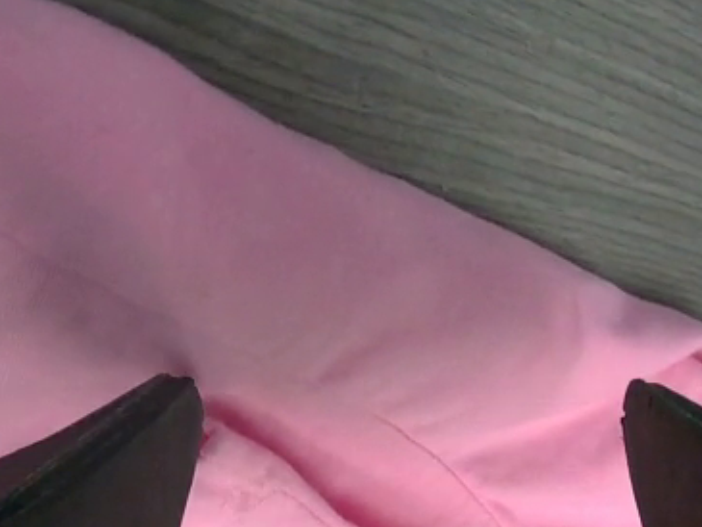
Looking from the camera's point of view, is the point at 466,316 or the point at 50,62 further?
the point at 466,316

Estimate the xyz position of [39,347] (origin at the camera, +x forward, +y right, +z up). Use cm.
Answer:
(14.2, -5.6, -1.5)

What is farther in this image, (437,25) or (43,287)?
(437,25)

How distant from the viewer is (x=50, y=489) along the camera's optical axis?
0.093 metres

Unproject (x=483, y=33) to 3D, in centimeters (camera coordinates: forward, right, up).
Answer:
(16.3, 2.9, 4.9)

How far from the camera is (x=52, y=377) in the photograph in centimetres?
14.6

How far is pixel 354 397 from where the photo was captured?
16.3 centimetres

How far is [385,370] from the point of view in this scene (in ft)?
0.526

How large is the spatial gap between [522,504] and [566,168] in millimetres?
87

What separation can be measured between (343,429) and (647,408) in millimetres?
67

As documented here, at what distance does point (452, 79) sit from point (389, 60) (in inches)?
0.59

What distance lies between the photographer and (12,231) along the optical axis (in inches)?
5.36

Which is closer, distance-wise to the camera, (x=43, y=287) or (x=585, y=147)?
(x=43, y=287)

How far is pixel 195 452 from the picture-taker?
0.149 metres

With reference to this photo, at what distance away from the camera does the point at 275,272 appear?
0.483ft

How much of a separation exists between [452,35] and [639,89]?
0.051 metres

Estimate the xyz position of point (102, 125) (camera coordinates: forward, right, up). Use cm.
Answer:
(13.2, -4.1, 2.3)

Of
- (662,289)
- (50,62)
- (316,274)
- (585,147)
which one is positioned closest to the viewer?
(50,62)

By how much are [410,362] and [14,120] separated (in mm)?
86

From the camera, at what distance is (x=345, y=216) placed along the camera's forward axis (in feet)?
0.490

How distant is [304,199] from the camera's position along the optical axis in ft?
0.475

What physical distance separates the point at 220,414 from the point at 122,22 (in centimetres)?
7.8

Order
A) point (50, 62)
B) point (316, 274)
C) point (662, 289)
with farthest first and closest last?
1. point (662, 289)
2. point (316, 274)
3. point (50, 62)
